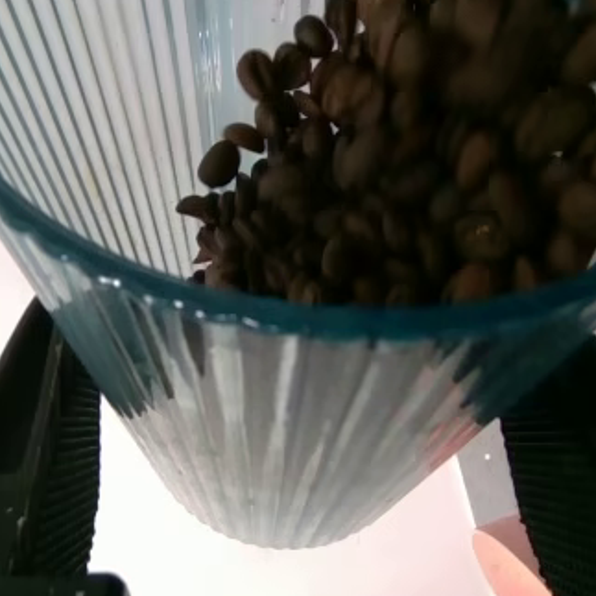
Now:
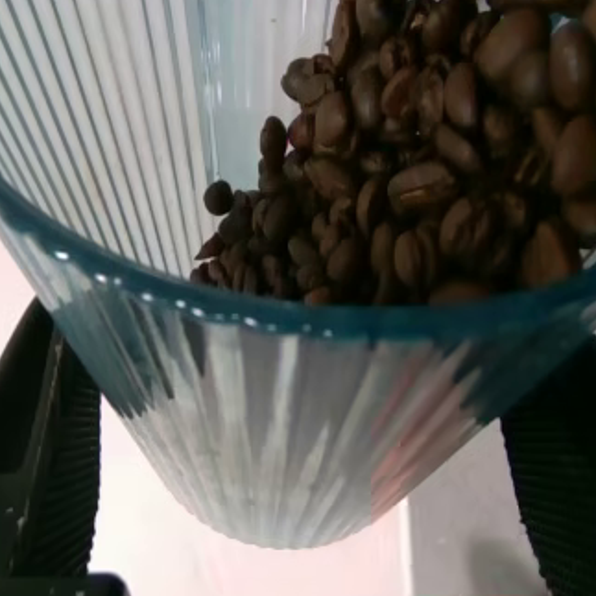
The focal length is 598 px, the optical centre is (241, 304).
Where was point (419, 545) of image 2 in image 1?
[470, 463]
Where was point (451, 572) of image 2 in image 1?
[504, 484]
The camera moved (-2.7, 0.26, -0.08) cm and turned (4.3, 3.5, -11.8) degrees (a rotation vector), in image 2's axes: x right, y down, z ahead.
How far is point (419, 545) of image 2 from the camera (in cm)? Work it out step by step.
Match in image 1: (470, 463)
Lens distortion: small
With the camera's turn undone = (470, 463) rotated by (-4.3, -3.5, 11.8) degrees = (393, 549)
Parallax in x = 393 - 419 = -26 px
Pixels from centre = 393 - 241 = 152 px
Depth = (focal length * move right - pixels from centre * move ahead) / parallax = (598 * (-2.7) - 152 * (-0.08)) / (-26) = (-1614.6 - (-12.16)) / (-26) = -1602.44 / (-26) = 61.6 cm
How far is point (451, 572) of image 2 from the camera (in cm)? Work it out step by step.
Match in image 1: (504, 484)
Lens distortion: small
With the camera's turn undone = (504, 484) rotated by (-4.3, -3.5, 11.8) degrees = (422, 576)
Parallax in x = 422 - 451 = -29 px
Pixels from centre = 422 - 241 = 181 px
Depth = (focal length * move right - pixels from centre * move ahead) / parallax = (598 * (-2.7) - 181 * (-0.08)) / (-29) = (-1614.6 - (-14.48)) / (-29) = -1600.12 / (-29) = 55.2 cm
